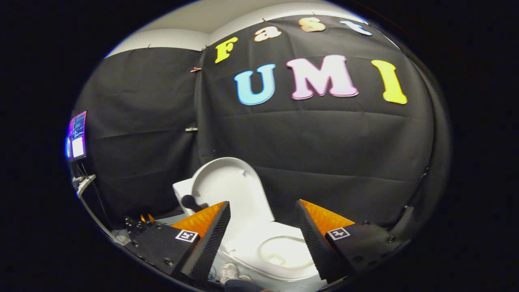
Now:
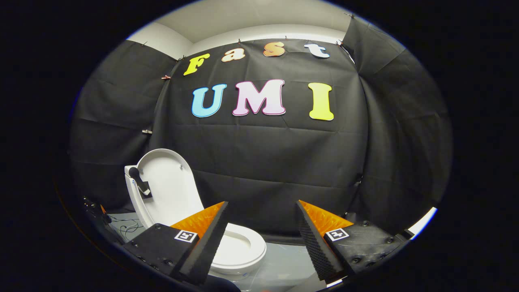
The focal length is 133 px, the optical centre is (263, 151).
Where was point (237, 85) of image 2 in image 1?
[289, 63]
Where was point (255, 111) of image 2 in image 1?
[321, 92]
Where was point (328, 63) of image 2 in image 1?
[376, 40]
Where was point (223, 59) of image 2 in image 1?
[256, 39]
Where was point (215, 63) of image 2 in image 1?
[248, 44]
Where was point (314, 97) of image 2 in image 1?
[383, 76]
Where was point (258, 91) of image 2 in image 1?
[318, 68]
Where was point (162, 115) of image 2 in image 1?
[204, 108]
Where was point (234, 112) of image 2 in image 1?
[294, 96]
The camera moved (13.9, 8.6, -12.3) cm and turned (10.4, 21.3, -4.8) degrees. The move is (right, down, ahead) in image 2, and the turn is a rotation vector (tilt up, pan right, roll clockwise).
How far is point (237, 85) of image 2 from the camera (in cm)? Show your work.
Match in image 1: (289, 63)
Lens distortion: too large to triangulate
Depth ≈ 92.0 cm
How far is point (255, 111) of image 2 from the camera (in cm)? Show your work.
Match in image 1: (321, 92)
Lens distortion: too large to triangulate
Depth ≈ 86.6 cm
